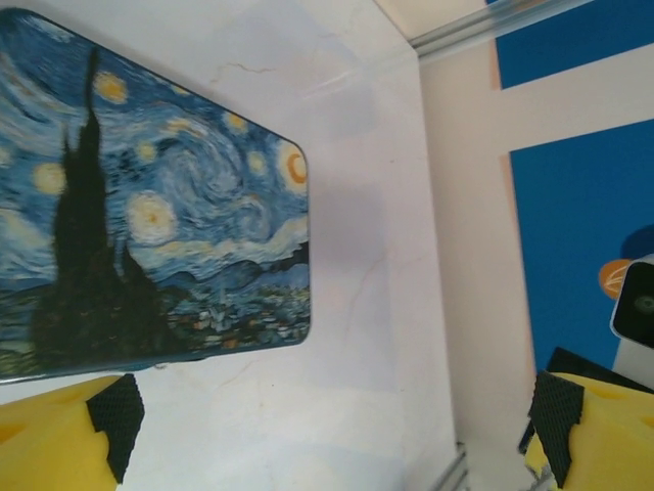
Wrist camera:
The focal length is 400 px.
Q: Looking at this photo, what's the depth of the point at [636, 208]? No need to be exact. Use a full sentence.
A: Looking through the camera, the point at [636, 208] is about 59 centimeters away.
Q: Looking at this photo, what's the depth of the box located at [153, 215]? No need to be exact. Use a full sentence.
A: Looking through the camera, the box located at [153, 215] is about 17 centimeters away.
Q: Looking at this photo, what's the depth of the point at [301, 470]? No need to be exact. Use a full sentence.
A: Looking through the camera, the point at [301, 470] is about 34 centimeters away.
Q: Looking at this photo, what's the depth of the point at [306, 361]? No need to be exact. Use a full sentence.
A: Looking through the camera, the point at [306, 361] is about 36 centimeters away.
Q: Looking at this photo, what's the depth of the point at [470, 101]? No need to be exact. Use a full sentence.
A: Looking through the camera, the point at [470, 101] is about 73 centimeters away.
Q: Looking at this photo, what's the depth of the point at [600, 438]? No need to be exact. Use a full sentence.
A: Looking through the camera, the point at [600, 438] is about 7 centimeters away.
